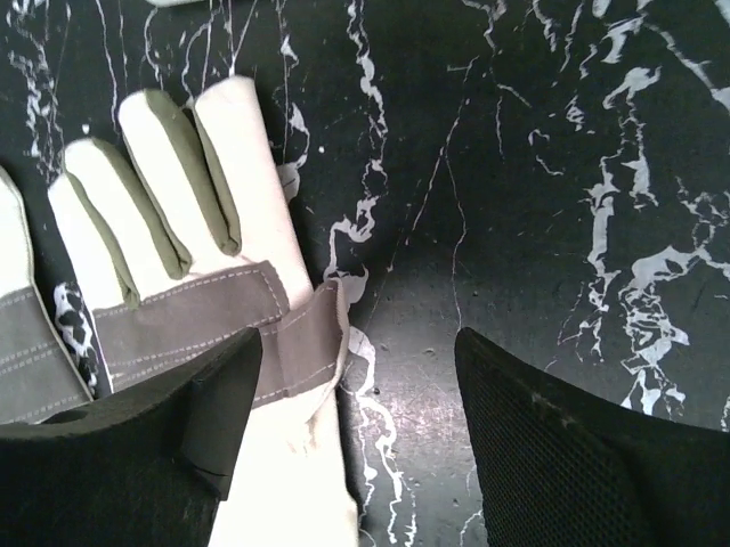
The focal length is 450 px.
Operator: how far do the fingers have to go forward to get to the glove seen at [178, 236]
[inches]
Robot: 3.1 in
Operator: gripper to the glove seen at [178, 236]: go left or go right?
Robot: left
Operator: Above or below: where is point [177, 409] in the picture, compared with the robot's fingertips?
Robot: below
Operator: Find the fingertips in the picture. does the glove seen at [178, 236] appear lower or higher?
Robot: higher
